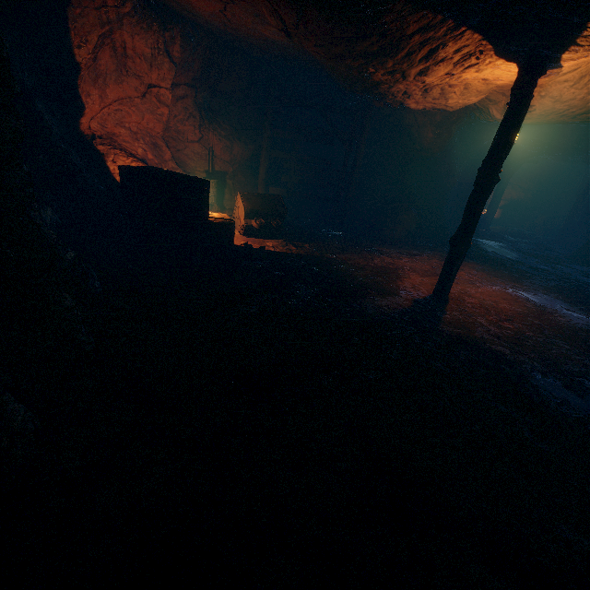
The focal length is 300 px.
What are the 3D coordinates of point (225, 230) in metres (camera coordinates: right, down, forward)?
(-1.75, -1.63, 7.42)

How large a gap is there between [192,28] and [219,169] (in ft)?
14.5

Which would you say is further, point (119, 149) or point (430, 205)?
point (430, 205)

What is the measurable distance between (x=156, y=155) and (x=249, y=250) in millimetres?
5058

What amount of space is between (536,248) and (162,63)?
60.2 ft

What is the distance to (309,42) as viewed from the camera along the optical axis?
5.45m

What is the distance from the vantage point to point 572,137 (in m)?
12.3

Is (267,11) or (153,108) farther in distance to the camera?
(153,108)

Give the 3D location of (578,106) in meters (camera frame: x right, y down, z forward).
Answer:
(7.35, -4.89, 7.64)

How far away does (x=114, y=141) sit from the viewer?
8461mm

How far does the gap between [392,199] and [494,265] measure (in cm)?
490

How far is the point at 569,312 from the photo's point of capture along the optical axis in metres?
7.50

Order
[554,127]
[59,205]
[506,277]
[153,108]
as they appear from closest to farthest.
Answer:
[59,205], [153,108], [506,277], [554,127]

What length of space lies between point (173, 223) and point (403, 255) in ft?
23.7

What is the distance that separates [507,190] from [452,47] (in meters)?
20.7

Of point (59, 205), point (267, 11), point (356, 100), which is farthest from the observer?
point (356, 100)

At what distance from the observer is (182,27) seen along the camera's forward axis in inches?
293

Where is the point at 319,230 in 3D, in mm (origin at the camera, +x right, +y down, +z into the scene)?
(954, -2537, 11516)

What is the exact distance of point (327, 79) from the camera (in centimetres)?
990

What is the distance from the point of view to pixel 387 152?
40.1 ft

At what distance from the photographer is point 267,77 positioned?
10.2m

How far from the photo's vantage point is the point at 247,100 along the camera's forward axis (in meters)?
10.7

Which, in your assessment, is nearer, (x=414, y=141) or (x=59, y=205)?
(x=59, y=205)
